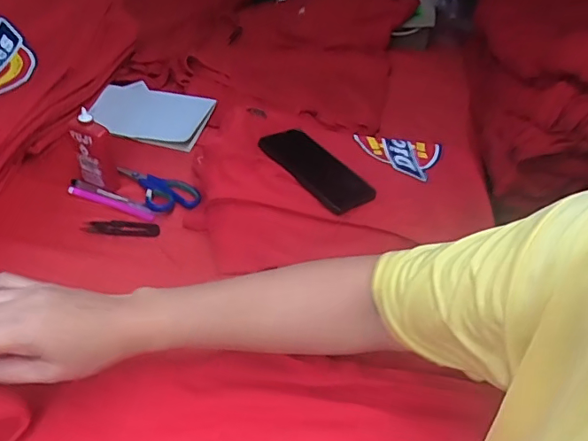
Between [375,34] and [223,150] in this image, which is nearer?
[223,150]

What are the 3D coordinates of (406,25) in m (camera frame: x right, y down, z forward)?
(0.236, -0.412, 1.058)

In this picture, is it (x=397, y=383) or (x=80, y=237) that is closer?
(x=397, y=383)

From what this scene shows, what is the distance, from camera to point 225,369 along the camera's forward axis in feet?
1.50

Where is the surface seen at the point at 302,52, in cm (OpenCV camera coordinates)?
(1.6, -32.6, 97.0)

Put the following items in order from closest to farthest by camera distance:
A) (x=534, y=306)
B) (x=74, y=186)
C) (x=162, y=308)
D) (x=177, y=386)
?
1. (x=534, y=306)
2. (x=162, y=308)
3. (x=177, y=386)
4. (x=74, y=186)

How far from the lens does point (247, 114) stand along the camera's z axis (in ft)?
2.37

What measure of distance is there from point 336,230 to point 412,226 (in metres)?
0.10

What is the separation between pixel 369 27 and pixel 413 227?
56.2 centimetres

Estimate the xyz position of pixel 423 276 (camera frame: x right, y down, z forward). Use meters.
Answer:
(0.092, 0.040, 0.354)

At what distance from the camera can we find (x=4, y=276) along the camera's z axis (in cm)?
37.7

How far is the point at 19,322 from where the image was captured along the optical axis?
328 mm

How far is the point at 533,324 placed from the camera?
0.27m

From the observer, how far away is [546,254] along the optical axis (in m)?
0.27

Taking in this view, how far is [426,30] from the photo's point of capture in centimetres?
106.2

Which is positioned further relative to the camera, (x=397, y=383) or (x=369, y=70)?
(x=369, y=70)

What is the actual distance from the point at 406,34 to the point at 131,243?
761mm

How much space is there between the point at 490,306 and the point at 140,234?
0.46 m

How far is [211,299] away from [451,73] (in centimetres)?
75.9

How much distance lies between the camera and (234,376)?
1.485 ft

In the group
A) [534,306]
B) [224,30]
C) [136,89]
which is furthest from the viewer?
[224,30]

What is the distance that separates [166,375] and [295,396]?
0.12 m

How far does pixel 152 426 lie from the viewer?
16.30 inches
